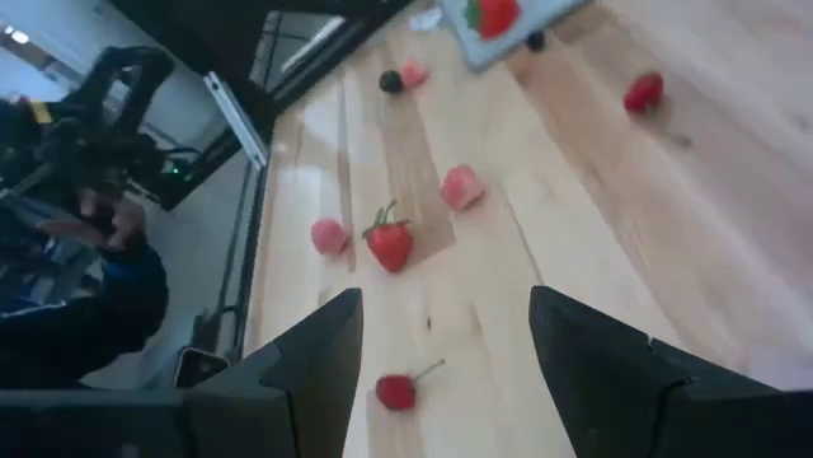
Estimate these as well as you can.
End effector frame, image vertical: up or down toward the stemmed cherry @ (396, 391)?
Down
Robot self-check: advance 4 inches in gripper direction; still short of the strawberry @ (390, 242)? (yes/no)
Yes
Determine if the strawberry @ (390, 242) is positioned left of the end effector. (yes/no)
Yes
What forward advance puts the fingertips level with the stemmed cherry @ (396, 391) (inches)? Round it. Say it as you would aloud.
Four inches
